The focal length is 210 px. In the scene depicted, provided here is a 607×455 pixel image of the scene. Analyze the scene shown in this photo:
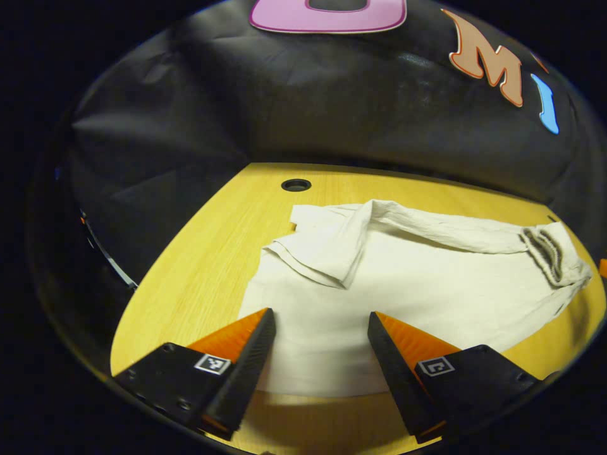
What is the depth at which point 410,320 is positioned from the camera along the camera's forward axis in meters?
0.13

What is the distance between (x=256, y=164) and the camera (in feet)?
1.46

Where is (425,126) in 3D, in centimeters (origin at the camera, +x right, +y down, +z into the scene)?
(24.1, -24.1, 31.1)

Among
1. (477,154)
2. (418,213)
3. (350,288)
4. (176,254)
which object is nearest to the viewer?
(350,288)

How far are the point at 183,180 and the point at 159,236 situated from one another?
8.41 inches

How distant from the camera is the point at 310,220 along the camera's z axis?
236 millimetres

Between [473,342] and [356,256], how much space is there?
0.483 feet

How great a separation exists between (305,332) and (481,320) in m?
0.16

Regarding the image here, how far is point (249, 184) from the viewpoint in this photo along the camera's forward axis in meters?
0.36

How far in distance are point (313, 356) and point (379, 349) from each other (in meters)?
0.05

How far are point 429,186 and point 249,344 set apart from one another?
1.502 feet

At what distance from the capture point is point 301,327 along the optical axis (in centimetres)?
13.4

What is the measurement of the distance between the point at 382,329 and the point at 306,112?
0.38m

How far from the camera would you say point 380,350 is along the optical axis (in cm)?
9.6

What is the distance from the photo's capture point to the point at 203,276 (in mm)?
176

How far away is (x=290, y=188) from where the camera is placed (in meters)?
0.34

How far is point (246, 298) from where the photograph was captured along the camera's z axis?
0.512ft

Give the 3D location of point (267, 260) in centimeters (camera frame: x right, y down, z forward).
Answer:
(-3.5, 3.5, 19.0)

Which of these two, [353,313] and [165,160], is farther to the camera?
[165,160]

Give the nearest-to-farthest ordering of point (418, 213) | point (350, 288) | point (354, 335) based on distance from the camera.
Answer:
point (354, 335) < point (350, 288) < point (418, 213)

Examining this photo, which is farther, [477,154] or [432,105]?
[477,154]

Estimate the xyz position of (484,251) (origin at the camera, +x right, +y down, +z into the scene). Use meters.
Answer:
(0.229, 0.034, 0.180)

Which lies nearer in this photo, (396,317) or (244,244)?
(396,317)
